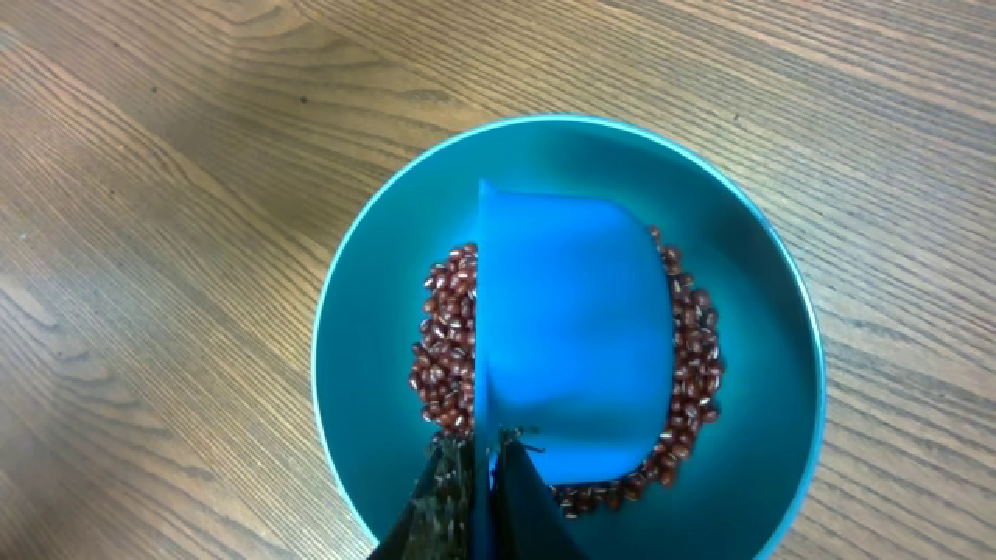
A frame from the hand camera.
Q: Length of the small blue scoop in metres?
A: 0.071
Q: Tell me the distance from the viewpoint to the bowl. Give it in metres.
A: 0.165
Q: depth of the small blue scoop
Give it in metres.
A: 0.113
